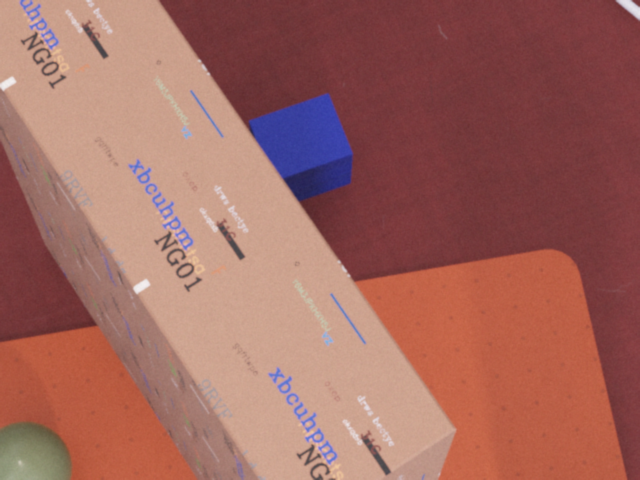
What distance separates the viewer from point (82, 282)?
2.531 ft

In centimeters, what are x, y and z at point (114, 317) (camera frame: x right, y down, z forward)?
(-7.7, 2.9, 71.8)

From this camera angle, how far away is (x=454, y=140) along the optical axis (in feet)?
2.880

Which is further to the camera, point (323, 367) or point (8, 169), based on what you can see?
point (8, 169)

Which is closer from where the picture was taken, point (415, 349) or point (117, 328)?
point (117, 328)

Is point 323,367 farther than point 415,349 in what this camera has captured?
No

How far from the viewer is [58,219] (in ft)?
2.267

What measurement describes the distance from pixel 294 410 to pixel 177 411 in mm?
147

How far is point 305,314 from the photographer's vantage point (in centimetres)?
56.8

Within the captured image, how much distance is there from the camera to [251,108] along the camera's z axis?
882mm

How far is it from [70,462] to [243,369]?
0.860ft

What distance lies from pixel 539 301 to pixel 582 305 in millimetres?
19

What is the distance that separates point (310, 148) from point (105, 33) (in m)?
0.248

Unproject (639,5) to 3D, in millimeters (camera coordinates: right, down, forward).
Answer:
(151, -111, 899)

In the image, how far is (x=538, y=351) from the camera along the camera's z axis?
2.774 feet

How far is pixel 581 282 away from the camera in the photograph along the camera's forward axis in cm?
85.5

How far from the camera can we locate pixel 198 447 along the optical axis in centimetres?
70.7

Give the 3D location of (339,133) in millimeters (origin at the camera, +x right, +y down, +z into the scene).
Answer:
(9, -47, 836)

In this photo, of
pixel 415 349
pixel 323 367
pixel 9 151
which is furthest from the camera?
pixel 415 349

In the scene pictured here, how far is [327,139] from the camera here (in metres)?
0.835

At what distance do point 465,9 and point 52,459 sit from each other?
288 millimetres

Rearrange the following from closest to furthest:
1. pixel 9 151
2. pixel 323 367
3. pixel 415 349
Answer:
pixel 323 367 < pixel 9 151 < pixel 415 349

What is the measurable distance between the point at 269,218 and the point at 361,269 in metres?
0.284
